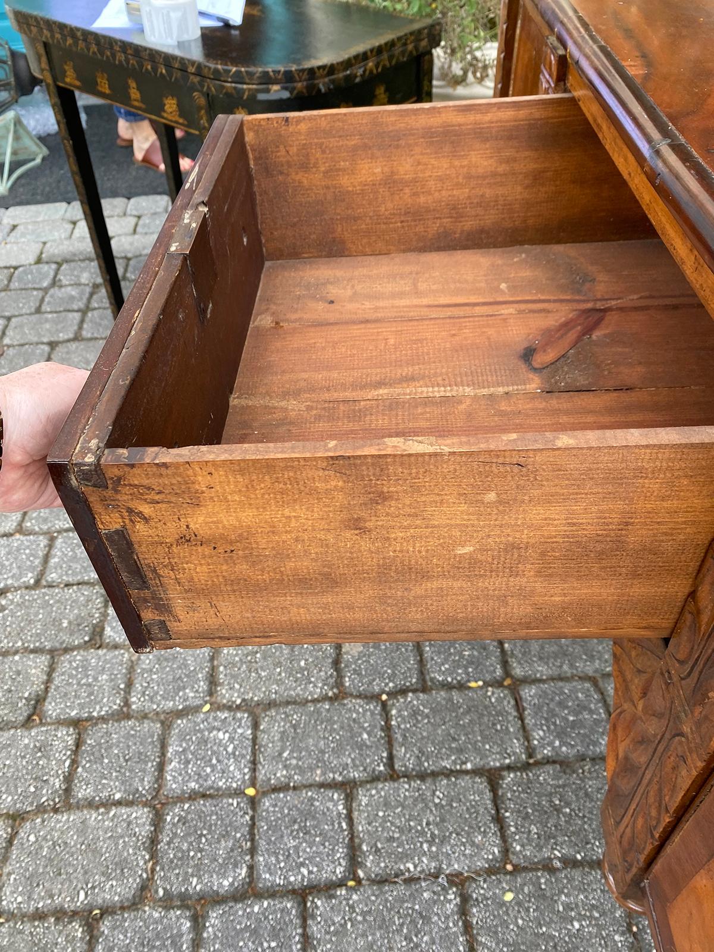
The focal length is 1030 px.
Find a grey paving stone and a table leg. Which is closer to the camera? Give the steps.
Grey paving stone: pixel (426, 826), depth: about 138.5 cm
Table leg: pixel (83, 178), depth: about 190.8 cm
Compare the depths: 138.5 < 190.8
Closer to the camera: grey paving stone
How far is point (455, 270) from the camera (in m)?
1.280
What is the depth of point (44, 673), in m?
1.568
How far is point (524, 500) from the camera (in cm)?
91.8
